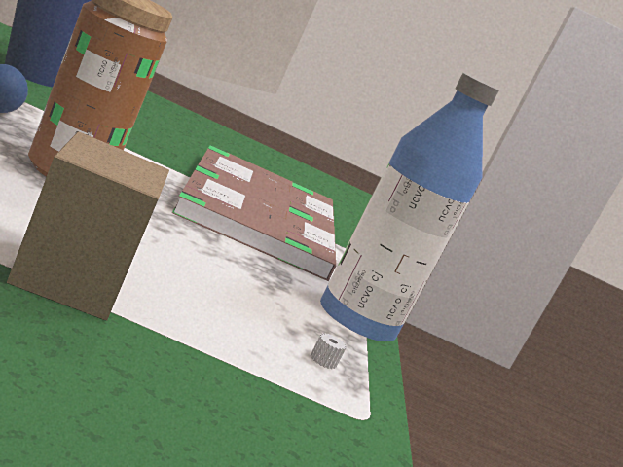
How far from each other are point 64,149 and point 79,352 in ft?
0.379

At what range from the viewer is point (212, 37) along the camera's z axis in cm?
562.9

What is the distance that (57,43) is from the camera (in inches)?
34.95

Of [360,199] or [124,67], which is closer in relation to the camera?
[124,67]

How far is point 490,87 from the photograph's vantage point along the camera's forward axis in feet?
2.026

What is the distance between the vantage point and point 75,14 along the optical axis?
878mm

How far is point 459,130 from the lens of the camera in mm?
621

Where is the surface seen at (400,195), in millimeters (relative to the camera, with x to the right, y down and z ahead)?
(66, -28, 629)

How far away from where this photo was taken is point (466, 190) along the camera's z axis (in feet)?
2.063

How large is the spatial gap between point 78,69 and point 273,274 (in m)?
0.219

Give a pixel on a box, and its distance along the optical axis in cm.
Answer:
[88,225], 47.8 cm

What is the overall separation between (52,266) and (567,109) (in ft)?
8.302

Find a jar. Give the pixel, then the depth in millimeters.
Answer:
[102,76], 636 millimeters

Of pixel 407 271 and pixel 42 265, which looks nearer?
pixel 42 265

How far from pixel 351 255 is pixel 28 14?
0.459 metres

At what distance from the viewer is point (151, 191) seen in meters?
0.481

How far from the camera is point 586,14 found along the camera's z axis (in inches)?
105.93

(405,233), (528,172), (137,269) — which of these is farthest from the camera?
(528,172)

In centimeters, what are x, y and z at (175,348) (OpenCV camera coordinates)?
(-8.1, 6.9, 50.6)
